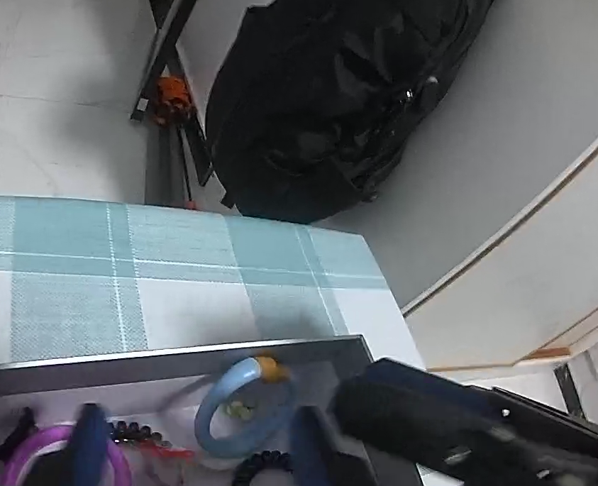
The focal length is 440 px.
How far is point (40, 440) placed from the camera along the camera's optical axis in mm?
135

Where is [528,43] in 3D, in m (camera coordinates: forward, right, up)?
(0.397, 0.261, 0.222)

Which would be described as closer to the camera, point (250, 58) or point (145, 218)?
point (145, 218)

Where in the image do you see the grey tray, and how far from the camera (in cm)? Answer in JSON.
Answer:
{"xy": [148, 370], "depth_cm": 14.7}

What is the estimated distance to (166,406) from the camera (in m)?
0.182

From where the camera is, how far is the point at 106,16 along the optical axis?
139.2 centimetres

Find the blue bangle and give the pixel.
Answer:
[247, 416]

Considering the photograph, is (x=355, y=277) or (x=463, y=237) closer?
(x=355, y=277)

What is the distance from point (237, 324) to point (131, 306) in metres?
0.064

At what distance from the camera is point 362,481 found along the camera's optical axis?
0.267ft

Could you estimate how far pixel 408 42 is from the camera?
14.98 inches

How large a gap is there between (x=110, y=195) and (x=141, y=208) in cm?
62.5

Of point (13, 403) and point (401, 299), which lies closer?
point (13, 403)

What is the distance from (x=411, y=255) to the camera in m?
0.516

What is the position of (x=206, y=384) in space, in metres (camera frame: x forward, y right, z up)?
(0.179, -0.039, -0.061)

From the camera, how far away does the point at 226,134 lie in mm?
547

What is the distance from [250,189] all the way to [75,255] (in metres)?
0.331

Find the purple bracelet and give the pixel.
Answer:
(119, 467)

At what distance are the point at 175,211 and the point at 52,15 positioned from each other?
1.430 metres

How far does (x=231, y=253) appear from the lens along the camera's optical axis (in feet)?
0.938

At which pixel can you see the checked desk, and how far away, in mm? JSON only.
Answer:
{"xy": [70, 282], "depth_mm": 205}
